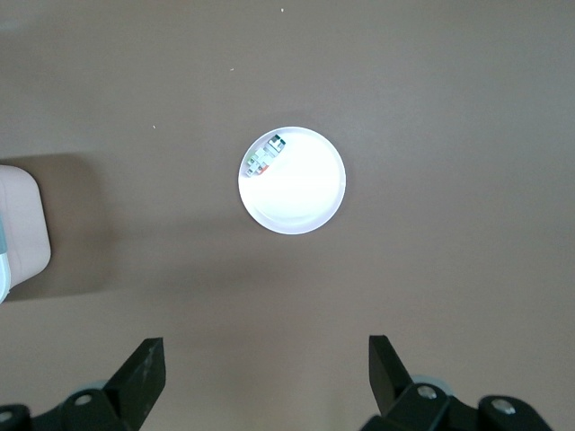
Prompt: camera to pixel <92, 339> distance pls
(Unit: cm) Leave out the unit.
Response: 65.4

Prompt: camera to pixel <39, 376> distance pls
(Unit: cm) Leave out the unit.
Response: 66.5

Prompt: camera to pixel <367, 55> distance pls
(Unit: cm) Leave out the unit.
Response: 58.5

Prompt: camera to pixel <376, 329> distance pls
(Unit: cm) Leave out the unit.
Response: 65.1

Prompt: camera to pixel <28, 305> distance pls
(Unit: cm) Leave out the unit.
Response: 64.5

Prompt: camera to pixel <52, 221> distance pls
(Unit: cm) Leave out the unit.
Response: 62.4

